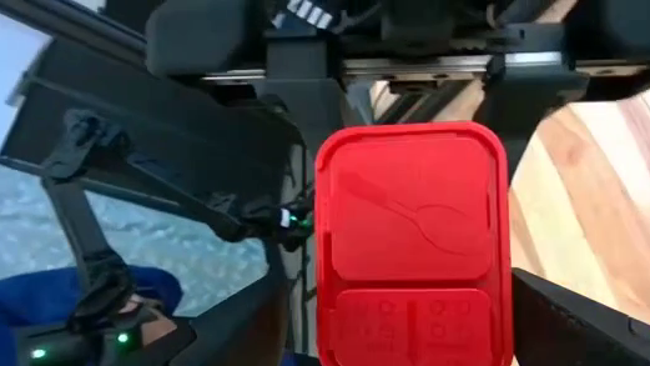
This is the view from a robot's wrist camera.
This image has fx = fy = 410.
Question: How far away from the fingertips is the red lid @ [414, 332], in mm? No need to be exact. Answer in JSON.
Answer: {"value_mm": 16}

